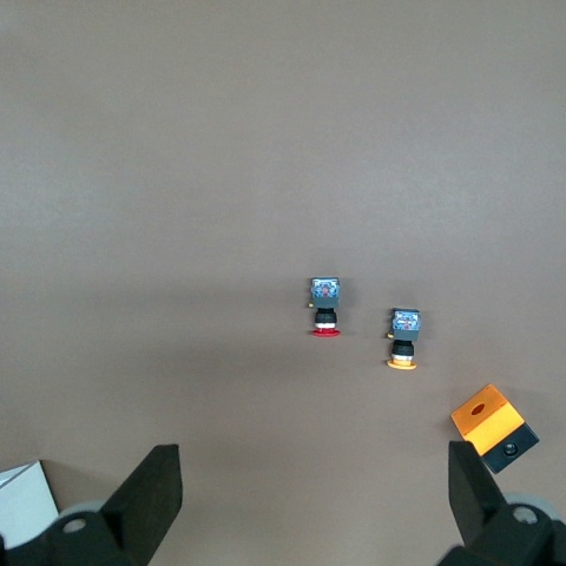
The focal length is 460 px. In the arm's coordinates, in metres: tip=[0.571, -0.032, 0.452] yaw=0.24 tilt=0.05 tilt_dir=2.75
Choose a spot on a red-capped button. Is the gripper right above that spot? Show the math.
Red-capped button: pixel (326, 309)
Where the gripper would land: (346, 299)
Gap right in the picture ≈ -0.026 m
Gap up in the picture ≈ -0.011 m
Picture right, in the arm's axes = (cos(yaw), sin(yaw)) = (cos(0.24), sin(0.24)) = (0.971, 0.238)
Picture up, in the arm's axes = (-sin(yaw), cos(yaw)) = (-0.238, 0.971)
Move = gap right × picture right + gap up × picture up = -0.026 × (0.971, 0.238) + (-0.011) × (-0.238, 0.971) = (-0.023, -0.017) m
Target = tip + move = (0.571, -0.032) + (-0.023, -0.017) = (0.548, -0.049) m
Distance to move = √((-0.023)² + (-0.017)²) = 0.029 m
Lined up (within 0.02 m)? 0.029 ≥ 0.02, so no
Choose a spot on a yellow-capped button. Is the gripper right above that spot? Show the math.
Yellow-capped button: pixel (405, 340)
Where the gripper would land: (346, 299)
Gap right in the picture ≈ 0.077 m
Gap up in the picture ≈ -0.053 m
Picture right, in the arm's axes = (cos(yaw), sin(yaw)) = (cos(0.24), sin(0.24)) = (0.971, 0.238)
Picture up, in the arm's axes = (-sin(yaw), cos(yaw)) = (-0.238, 0.971)
Move = gap right × picture right + gap up × picture up = 0.077 × (0.971, 0.238) + (-0.053) × (-0.238, 0.971) = (0.087, -0.033) m
Target = tip + move = (0.571, -0.032) + (0.087, -0.033) = (0.658, -0.065) m
Distance to move = √(0.087² + (-0.033)²) = 0.093 m
Lined up (within 0.02 m)? 0.093 ≥ 0.02, so no
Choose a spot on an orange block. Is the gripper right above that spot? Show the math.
Orange block: pixel (492, 423)
Where the gripper would land: (346, 299)
Gap right in the picture ≈ 0.178 m
Gap up in the picture ≈ -0.147 m
Picture right, in the arm's axes = (cos(yaw), sin(yaw)) = (cos(0.24), sin(0.24)) = (0.971, 0.238)
Picture up, in the arm's axes = (-sin(yaw), cos(yaw)) = (-0.238, 0.971)
Move = gap right × picture right + gap up × picture up = 0.178 × (0.971, 0.238) + (-0.147) × (-0.238, 0.971) = (0.208, -0.100) m
Target = tip + move = (0.571, -0.032) + (0.208, -0.100) = (0.779, -0.132) m
Distance to move = √(0.208² + (-0.100)²) = 0.231 m
Lined up (within 0.02 m)? 0.231 ≥ 0.02, so no
